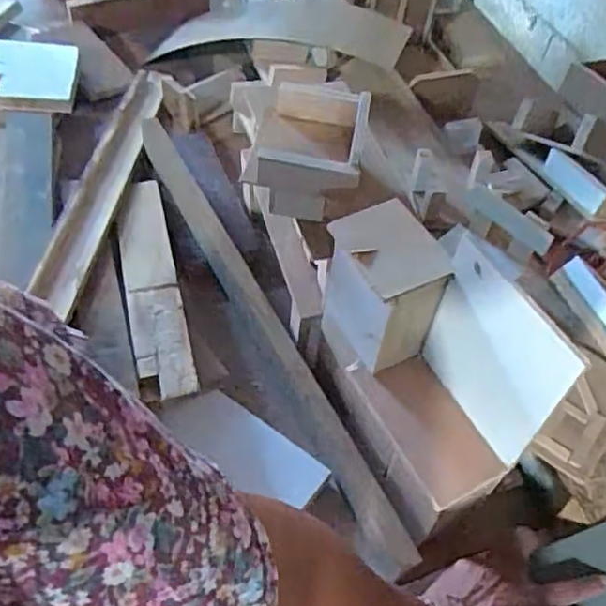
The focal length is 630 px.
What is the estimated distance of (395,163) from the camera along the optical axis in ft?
2.39

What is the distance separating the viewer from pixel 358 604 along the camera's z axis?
1.118 feet

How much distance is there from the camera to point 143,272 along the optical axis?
657mm

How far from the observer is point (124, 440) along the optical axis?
0.21 m

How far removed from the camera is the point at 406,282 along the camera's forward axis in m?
0.43

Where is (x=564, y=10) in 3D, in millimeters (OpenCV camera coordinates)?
(505, -559, 1202)

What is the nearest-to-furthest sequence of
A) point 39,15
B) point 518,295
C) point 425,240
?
point 518,295 → point 425,240 → point 39,15

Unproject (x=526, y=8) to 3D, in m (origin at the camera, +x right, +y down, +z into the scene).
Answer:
(0.462, -0.599, 1.286)

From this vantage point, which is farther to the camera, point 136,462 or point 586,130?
point 586,130

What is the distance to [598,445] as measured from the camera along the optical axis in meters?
0.54

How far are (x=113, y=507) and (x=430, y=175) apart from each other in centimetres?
60.3

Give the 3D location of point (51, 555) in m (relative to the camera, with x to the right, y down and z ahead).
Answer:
(-0.073, 0.075, 0.188)

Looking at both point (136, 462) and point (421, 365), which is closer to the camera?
point (136, 462)

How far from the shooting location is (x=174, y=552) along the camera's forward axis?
0.734 ft

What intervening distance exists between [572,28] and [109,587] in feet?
4.32

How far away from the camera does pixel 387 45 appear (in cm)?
81.5

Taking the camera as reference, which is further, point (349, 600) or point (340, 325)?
point (340, 325)

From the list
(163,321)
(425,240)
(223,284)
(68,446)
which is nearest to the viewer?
(68,446)

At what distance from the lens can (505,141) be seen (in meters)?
0.90

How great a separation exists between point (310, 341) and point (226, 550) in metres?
0.36

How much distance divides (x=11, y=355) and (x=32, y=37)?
909 millimetres

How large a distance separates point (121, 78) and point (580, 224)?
2.195ft

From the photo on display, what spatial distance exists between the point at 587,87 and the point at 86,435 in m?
0.89
